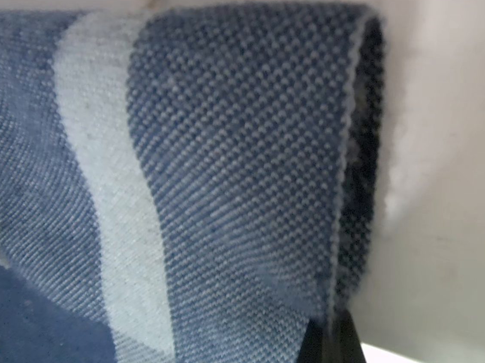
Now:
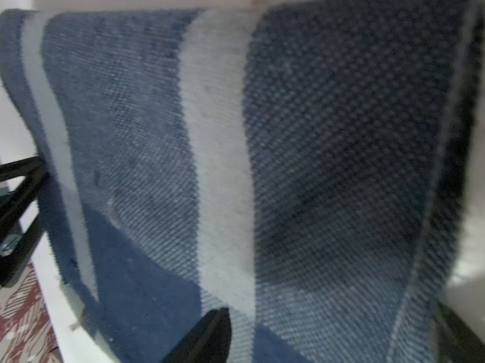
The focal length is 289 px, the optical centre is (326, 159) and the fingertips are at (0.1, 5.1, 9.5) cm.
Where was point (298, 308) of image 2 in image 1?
[222, 339]
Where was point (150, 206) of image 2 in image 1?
[44, 239]
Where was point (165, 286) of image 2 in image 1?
[71, 329]
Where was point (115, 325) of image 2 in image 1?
out of view
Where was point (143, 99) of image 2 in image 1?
[22, 116]
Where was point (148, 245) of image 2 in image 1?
[45, 284]
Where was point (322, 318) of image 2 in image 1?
[249, 343]
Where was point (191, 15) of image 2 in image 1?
[69, 19]
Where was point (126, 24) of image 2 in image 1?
out of view
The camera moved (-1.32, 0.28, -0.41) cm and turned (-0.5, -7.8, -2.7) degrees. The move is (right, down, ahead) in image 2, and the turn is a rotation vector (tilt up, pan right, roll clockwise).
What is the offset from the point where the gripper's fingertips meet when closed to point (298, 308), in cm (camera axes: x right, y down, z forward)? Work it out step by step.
In image 1: (222, 339)
Lens distortion: small
With the camera's turn undone = (222, 339) rotated by (0.5, 7.8, 2.7) degrees = (257, 325)
Disparity in x = 257 - 298 = -41 px
Pixels from centre = 257 - 326 = -69 px
Depth = (focal length × move right - pixels from centre × move ahead) / disparity = (289 × (-1.32) - (-69) × (-0.41)) / (-41) = (-381.48 - 28.29) / (-41) = -409.77 / (-41) = 10.0 cm
Right of the camera ≈ -1.0 cm
Down from the camera ≈ 4.8 cm
Offset = (right, down, depth) - fingertips = (-1.0, 4.8, 10.0) - (0.1, 5.1, 9.5) = (-1.1, -0.3, 0.5) cm
Between the fingers? maybe
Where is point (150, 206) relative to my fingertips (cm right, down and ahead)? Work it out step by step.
In image 1: (44, 239)
Lens distortion: small
With the camera's turn undone = (44, 239) rotated by (0.5, 7.8, 2.7) degrees = (110, 217)
Disparity in x = 110 - 150 = -40 px
Pixels from centre = 110 - 326 = -216 px
Depth = (focal length × move right - pixels from centre × move ahead) / disparity = (289 × (-1.32) - (-216) × (-0.41)) / (-40) = (-381.48 - 88.56) / (-40) = -470.04 / (-40) = 11.8 cm
Right of the camera = (x - centre x) × depth / focal length = (150 - 326) × 11.8 / 289 = -7.2 cm
Down from the camera = (y - centre y) × depth / focal length = (206 - 159) × 11.8 / 289 = 1.9 cm
Offset = (right, down, depth) - fingertips = (-7.2, 1.9, 11.8) - (0.1, 5.1, 9.5) = (-7.3, -3.2, 2.3) cm
Between the fingers? no
